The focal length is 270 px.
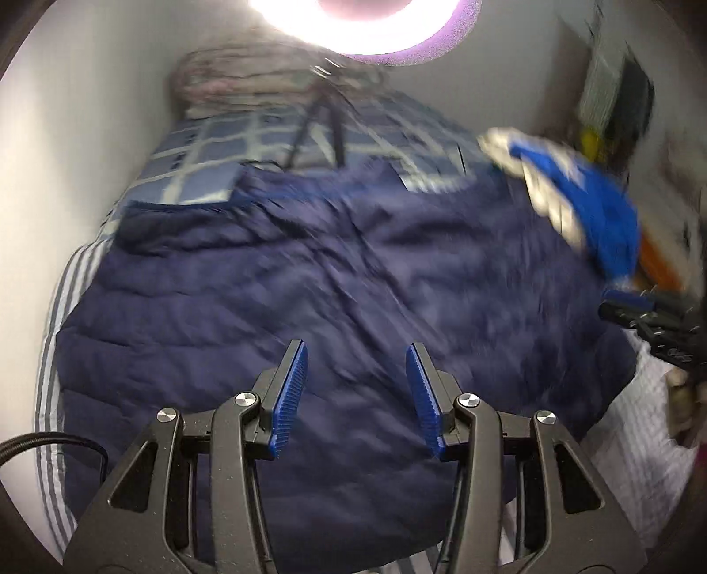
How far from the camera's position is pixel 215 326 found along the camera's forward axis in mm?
207

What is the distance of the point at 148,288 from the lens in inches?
8.52

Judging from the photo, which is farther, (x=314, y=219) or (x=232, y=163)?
(x=232, y=163)

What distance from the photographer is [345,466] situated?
15.4 cm

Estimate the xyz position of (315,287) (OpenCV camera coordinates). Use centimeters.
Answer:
(-3.5, 0.7, 24.7)

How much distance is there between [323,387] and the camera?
19.3 cm

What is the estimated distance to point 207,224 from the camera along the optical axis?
272 mm

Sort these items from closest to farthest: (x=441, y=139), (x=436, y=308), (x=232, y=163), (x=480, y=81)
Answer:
1. (x=436, y=308)
2. (x=232, y=163)
3. (x=441, y=139)
4. (x=480, y=81)

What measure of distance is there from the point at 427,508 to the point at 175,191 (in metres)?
0.57

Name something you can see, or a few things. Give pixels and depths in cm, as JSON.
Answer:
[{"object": "large navy quilted jacket", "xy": [309, 283], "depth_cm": 25.1}, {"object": "blue checked cover", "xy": [248, 146], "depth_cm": 54.0}]

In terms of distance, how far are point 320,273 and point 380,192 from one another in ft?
0.49

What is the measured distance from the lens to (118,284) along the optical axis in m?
0.21

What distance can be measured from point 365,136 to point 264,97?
44.1cm

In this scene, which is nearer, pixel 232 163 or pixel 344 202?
pixel 344 202

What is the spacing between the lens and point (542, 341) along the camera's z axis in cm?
22.1

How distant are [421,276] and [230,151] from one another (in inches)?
20.38

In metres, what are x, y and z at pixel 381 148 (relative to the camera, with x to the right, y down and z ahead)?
(0.063, -0.308, 0.586)

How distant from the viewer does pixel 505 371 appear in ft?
0.65
